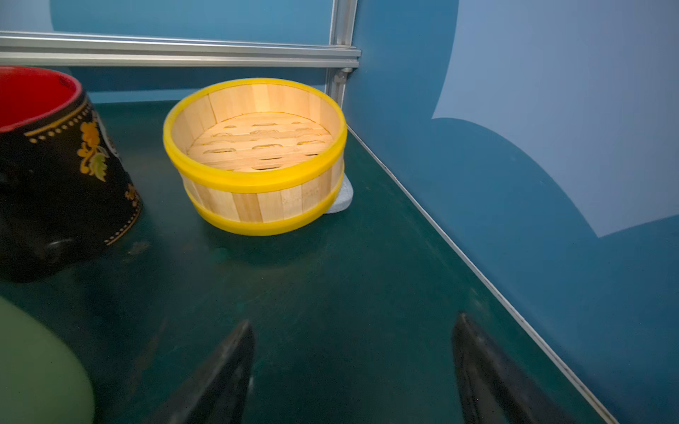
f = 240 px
The gripper's vertical error to the black mug seen at [63, 190], expressed in its own frame, is 1.6 cm up.
The axial distance from the jaws to the steamer basket seen at [257, 199] is 10.8 cm.
To be in line with the steamer basket seen at [257, 199], the fingertips should slide 6.8 cm left.
The up/down move of the end effector in its own frame that lines it up with the steamer basket seen at [257, 199] is 0.2 cm up.
The black mug seen at [63, 190] lies at roughly 17.0 cm from the camera.
Relative to the jaws, the side-to-side position of the black mug seen at [63, 190] is 20.0 cm left.
